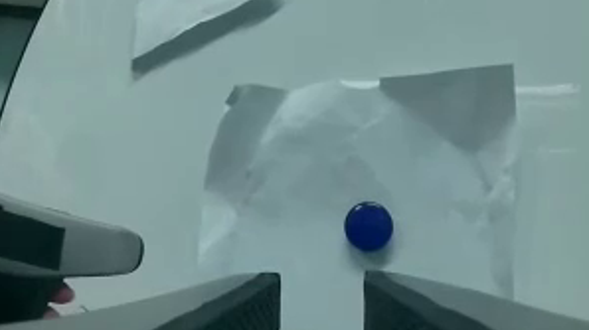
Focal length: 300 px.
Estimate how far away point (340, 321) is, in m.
0.167
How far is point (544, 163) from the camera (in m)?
0.155
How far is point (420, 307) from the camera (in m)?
0.069
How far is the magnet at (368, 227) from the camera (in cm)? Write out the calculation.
Actual span ≈ 3.0 cm
Edge pixels: (368, 202), (368, 251)
Span in pixels = 251 - 202 = 49 px
Distance = focal length · actual span / span in pixels = 300 · 3.0 / 49 = 18.4 cm
